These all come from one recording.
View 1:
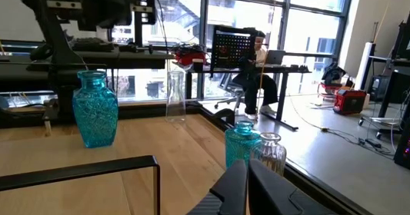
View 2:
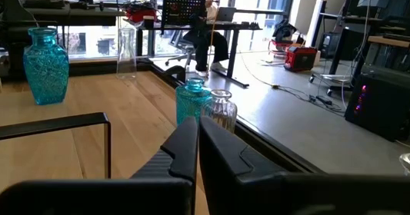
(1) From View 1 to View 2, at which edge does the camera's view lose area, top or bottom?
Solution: top
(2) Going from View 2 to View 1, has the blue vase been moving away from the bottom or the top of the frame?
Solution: the top
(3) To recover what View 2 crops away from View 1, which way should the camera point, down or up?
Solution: up
